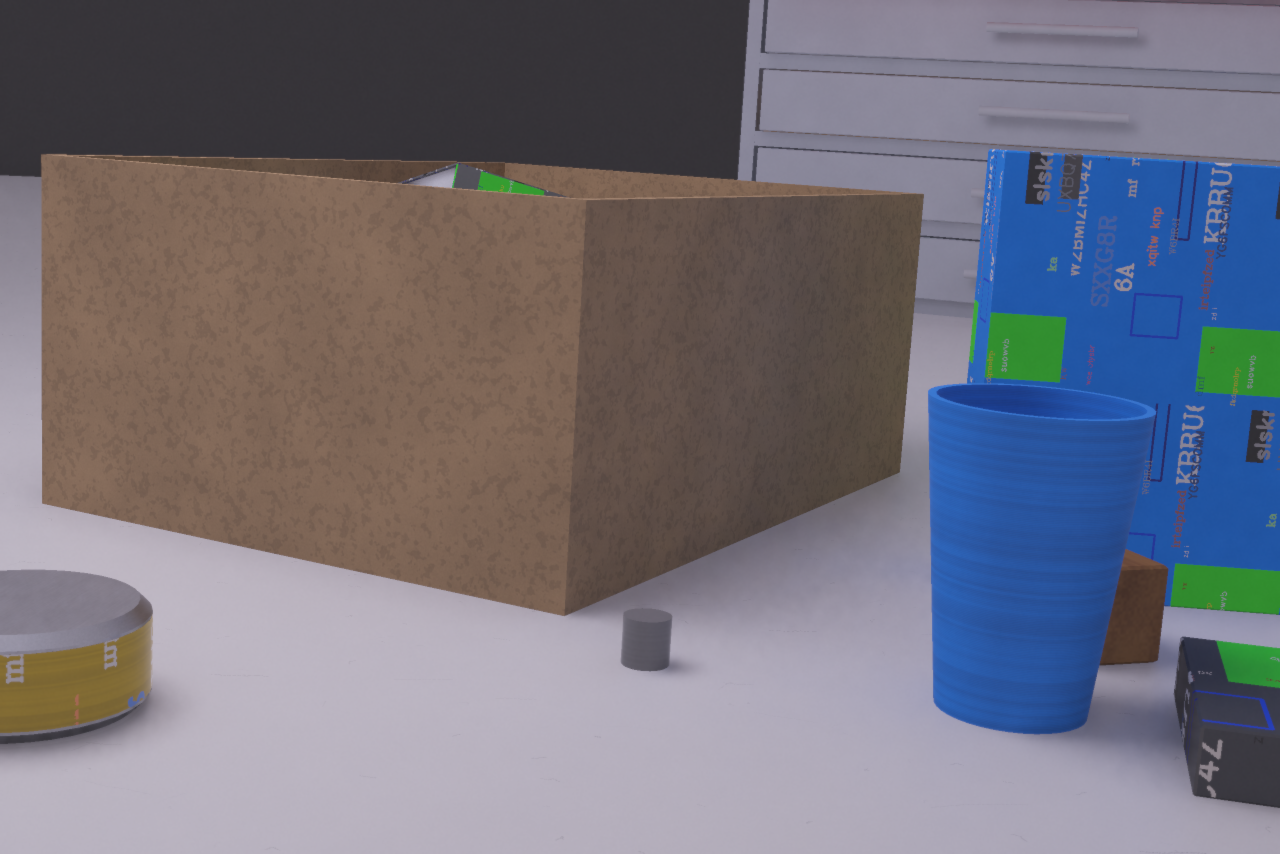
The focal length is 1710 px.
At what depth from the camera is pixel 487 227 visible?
69.7 centimetres

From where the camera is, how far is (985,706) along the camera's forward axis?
0.596 m

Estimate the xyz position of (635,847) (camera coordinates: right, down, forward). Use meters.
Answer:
(-0.001, 0.118, 0.482)

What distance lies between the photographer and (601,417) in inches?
27.86

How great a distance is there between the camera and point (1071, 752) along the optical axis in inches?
22.78

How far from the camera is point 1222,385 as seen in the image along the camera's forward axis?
29.71 inches

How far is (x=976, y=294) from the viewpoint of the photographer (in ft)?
2.659

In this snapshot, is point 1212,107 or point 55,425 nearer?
point 55,425

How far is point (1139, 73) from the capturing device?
1910 millimetres

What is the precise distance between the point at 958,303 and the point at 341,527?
1.375 metres

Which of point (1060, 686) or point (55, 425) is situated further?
point (55, 425)

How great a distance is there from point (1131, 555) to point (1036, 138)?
1.335m

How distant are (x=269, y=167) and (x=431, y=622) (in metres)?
0.363

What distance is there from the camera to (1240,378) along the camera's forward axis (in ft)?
2.472

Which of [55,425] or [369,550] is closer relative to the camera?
[369,550]

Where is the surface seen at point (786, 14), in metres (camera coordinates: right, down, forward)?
(0.174, -0.489, 2.026)

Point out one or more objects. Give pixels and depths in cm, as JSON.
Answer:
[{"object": "cap", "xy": [646, 639], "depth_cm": 63.5}]

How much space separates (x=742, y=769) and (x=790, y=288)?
367mm
